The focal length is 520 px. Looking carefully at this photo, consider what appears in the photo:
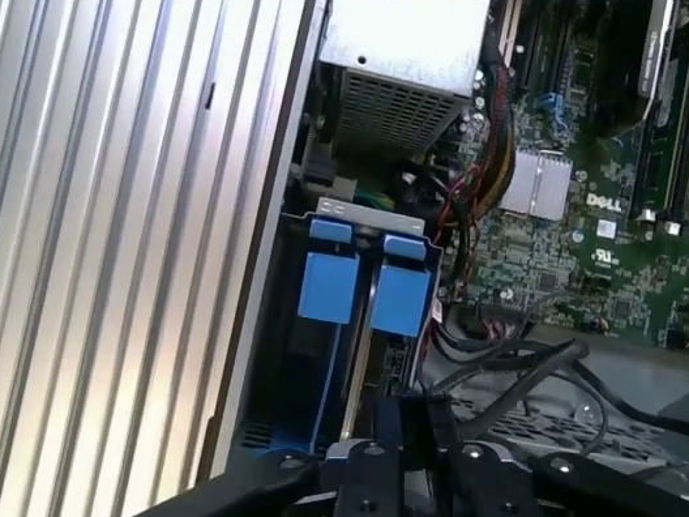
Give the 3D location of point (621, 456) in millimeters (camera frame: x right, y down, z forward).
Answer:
(152, 109, 273)

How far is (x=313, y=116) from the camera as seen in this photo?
230 mm

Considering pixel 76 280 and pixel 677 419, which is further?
pixel 76 280

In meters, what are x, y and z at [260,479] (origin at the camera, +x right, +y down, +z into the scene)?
(-0.016, 0.042, 0.098)

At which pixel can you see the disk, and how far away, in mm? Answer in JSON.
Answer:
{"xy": [343, 291], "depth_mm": 206}

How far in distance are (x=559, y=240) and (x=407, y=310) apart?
19.5cm

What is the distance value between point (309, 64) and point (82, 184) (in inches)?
8.69

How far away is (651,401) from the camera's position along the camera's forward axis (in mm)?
364

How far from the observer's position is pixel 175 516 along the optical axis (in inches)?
3.40

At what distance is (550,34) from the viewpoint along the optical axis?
35.5 cm

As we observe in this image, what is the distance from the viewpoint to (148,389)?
345 millimetres

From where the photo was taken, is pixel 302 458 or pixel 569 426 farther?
pixel 569 426

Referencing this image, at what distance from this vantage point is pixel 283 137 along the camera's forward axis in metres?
0.194

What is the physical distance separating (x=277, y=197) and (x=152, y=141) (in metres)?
0.197

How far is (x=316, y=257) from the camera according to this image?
0.205 metres

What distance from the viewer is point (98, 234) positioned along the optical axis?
347mm

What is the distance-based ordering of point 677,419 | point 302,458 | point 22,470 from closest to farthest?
point 302,458, point 677,419, point 22,470

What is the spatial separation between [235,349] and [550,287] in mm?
244
